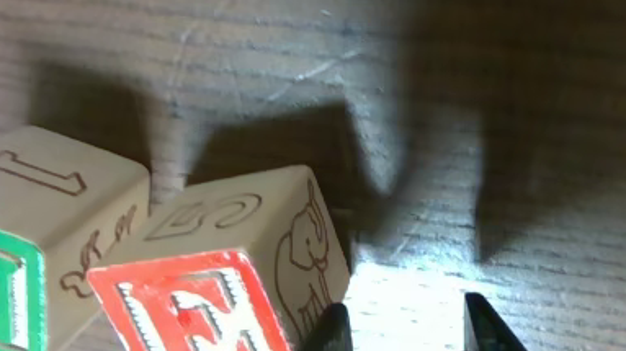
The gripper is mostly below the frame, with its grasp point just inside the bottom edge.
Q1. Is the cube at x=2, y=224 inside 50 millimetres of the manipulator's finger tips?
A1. nope

